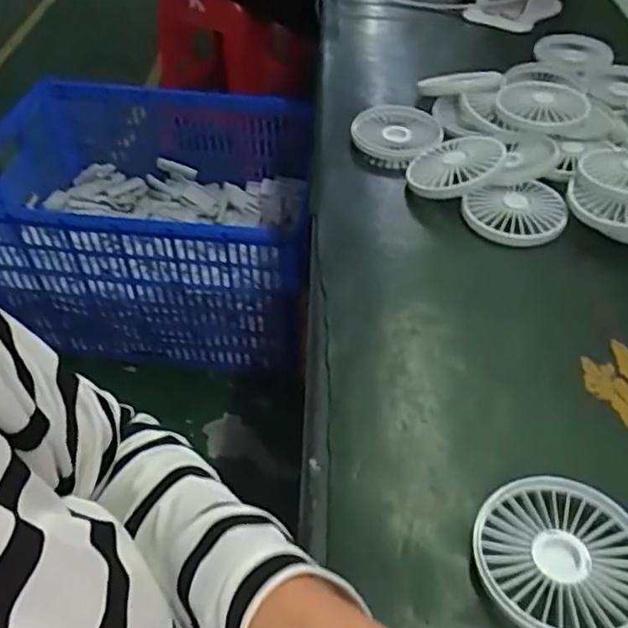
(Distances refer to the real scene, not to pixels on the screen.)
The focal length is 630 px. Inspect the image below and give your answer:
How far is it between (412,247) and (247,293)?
0.666 meters

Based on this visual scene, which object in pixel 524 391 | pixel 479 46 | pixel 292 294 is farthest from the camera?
pixel 292 294

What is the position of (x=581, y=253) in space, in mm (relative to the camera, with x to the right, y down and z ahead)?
(223, -50, 513)

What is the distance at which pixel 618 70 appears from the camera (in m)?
0.708

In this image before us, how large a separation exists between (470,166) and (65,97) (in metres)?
1.047

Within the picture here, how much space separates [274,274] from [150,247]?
0.728 ft

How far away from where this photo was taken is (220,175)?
1.390m

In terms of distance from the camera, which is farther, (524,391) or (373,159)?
(373,159)

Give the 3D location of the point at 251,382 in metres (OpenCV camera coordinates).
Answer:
(-0.130, 0.143, 1.315)

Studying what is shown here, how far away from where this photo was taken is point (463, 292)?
0.485 meters

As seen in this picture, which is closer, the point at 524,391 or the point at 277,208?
the point at 524,391

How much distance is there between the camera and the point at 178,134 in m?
1.359

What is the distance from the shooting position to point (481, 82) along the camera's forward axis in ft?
2.075

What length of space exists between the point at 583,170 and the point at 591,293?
11.7 centimetres

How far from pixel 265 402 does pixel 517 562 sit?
0.915m

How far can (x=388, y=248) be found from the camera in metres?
0.518

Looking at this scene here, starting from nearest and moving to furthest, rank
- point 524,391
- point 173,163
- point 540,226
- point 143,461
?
point 143,461 → point 524,391 → point 540,226 → point 173,163

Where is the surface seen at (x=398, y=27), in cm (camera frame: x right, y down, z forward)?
(11.6, -39.6, 86.1)

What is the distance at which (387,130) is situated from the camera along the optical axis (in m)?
0.619

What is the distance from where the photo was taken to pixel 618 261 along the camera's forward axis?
51.1 centimetres

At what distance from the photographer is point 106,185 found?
141.4 centimetres

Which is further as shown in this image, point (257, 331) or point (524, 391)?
point (257, 331)

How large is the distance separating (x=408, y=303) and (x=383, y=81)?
0.363 m
